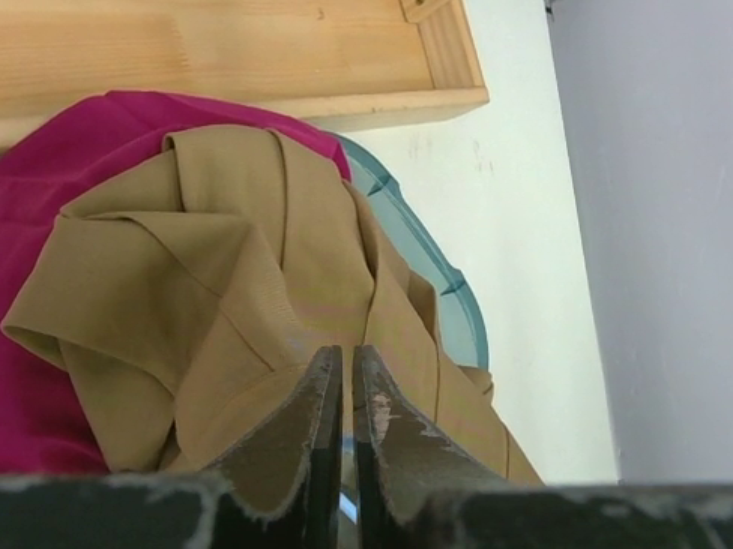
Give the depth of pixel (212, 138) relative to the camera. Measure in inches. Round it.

I'd estimate 12 inches.

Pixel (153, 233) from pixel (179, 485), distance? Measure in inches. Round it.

Looks like 10 inches.

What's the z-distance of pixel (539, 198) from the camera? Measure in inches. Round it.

Around 28 inches.

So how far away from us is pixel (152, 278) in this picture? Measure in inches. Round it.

The depth is 11 inches.

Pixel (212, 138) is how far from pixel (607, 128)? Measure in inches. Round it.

Straight line: 25 inches.

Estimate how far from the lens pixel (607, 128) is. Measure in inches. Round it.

That's 32 inches.

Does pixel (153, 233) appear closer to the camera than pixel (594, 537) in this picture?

No.

